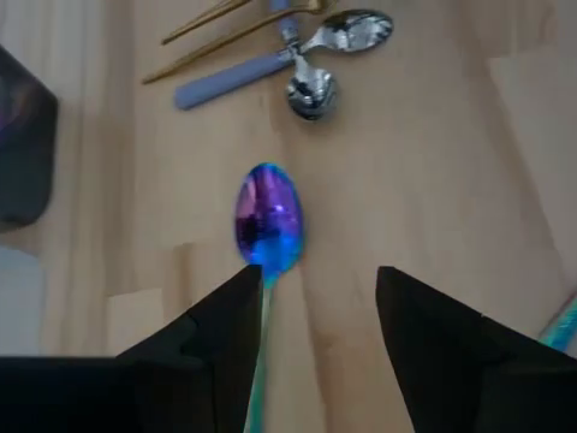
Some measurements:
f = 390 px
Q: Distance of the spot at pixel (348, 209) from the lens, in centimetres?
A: roughly 24.0 cm
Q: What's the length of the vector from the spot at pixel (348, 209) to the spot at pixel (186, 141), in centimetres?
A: roughly 12.8 cm
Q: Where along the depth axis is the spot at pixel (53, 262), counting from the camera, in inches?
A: roughly 10.9 in
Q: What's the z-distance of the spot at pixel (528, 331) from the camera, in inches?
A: roughly 7.8 in
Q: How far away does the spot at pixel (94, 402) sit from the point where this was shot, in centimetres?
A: roughly 3.5 cm
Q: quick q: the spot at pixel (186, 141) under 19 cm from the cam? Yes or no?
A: no
